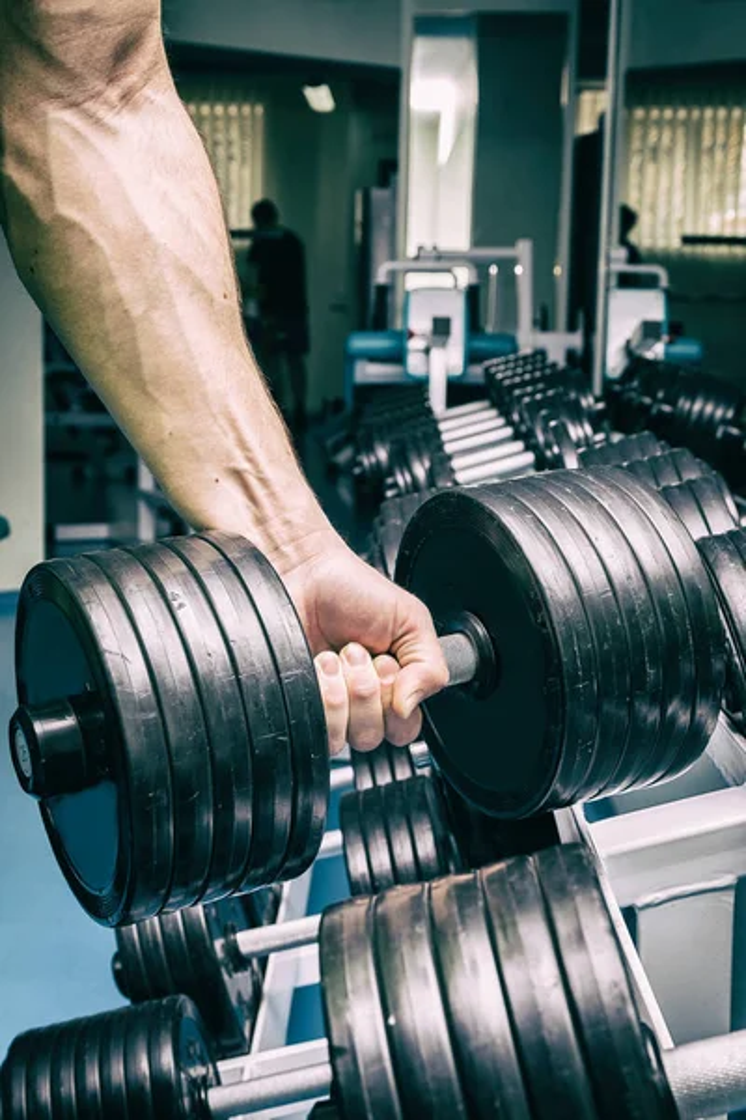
how long is the black weight plate located at x=138, y=766
Use a full sentence.
=> At its longest, the black weight plate located at x=138, y=766 measures roughly 0.24 m.
What's the depth of the dumbbell handle located at x=275, y=1085 in this frame? Use a full sentence.
=> In camera coordinates, the dumbbell handle located at x=275, y=1085 has a depth of 1.40 m.
